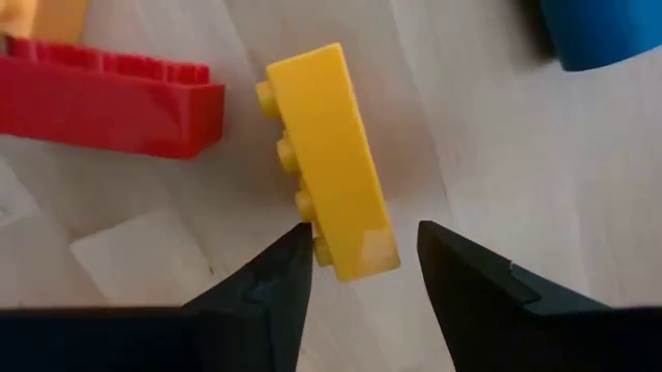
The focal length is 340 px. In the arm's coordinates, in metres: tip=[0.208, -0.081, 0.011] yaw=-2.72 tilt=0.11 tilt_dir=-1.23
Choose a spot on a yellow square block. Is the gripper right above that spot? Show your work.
Yellow square block: at (306, 93)
Where the gripper would land: (363, 243)
Error right in the image ≈ -0.017 m
Error up in the image ≈ 0.046 m
Image right, in the arm's axes = (cos(yaw), sin(yaw)) = (cos(-2.72), sin(-2.72)) = (-0.912, -0.409)
Image up, in the arm's axes = (-sin(yaw), cos(yaw)) = (0.409, -0.912)
Move = error right * image right + error up * image up = -0.017 * (-0.912, -0.409) + 0.046 * (0.409, -0.912) = (0.034, -0.035) m
Target = tip + move = (0.208, -0.081) + (0.034, -0.035) = (0.242, -0.116) m
Distance to move = sqrt(0.034^2 + (-0.035)^2) = 0.049 m
Lined up (within 0.02 m)? 0.049 >= 0.02, so no
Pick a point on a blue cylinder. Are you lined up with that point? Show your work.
Blue cylinder: at (603, 30)
Where the gripper would land: (363, 243)
Error right in the image ≈ 0.062 m
Error up in the image ≈ 0.063 m
Image right, in the arm's axes = (cos(yaw), sin(yaw)) = (cos(-2.72), sin(-2.72)) = (-0.912, -0.409)
Image up, in the arm's axes = (-sin(yaw), cos(yaw)) = (0.409, -0.912)
Move = error right * image right + error up * image up = 0.062 * (-0.912, -0.409) + 0.063 * (0.409, -0.912) = (-0.031, -0.083) m
Target = tip + move = (0.208, -0.081) + (-0.031, -0.083) = (0.177, -0.164) m
Distance to move = sqrt((-0.031)^2 + (-0.083)^2) = 0.089 m
Lined up (within 0.02 m)? 0.089 >= 0.02, so no
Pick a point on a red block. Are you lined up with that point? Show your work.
Red block: at (88, 97)
Where the gripper would land: (363, 243)
Error right in the image ≈ -0.071 m
Error up in the image ≈ 0.045 m
Image right, in the arm's axes = (cos(yaw), sin(yaw)) = (cos(-2.72), sin(-2.72)) = (-0.912, -0.409)
Image up, in the arm's axes = (-sin(yaw), cos(yaw)) = (0.409, -0.912)
Move = error right * image right + error up * image up = -0.071 * (-0.912, -0.409) + 0.045 * (0.409, -0.912) = (0.083, -0.012) m
Target = tip + move = (0.208, -0.081) + (0.083, -0.012) = (0.291, -0.093) m
Distance to move = sqrt(0.083^2 + (-0.012)^2) = 0.084 m
Lined up (within 0.02 m)? 0.084 >= 0.02, so no
